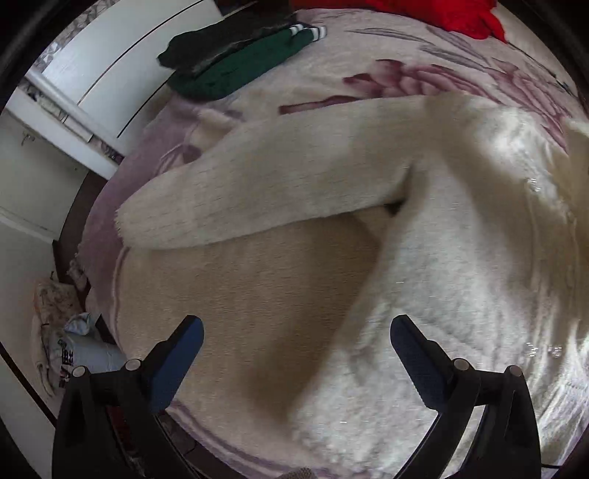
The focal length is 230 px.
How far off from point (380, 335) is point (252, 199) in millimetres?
196

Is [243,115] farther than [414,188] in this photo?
Yes

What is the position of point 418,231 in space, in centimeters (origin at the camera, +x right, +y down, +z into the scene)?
(11.6, -1.9, 19.4)

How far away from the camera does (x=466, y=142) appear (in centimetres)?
20.2

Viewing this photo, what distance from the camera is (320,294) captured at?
0.731ft

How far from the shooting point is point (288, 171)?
0.794 ft

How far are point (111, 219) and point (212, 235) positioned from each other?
0.335 meters

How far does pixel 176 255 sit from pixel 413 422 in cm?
34.6

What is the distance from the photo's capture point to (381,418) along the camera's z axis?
161 millimetres

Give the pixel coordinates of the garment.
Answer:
[423,294]

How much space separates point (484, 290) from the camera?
0.570 feet

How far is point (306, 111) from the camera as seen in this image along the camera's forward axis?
0.851ft

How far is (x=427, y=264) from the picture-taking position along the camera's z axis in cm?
19.0

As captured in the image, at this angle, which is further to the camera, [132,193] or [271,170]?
[132,193]

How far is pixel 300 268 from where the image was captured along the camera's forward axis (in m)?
0.235

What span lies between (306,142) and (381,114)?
0.111 m

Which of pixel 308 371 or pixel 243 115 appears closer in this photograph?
pixel 308 371

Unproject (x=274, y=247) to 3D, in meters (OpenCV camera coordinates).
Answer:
(-0.026, -0.004, 0.248)
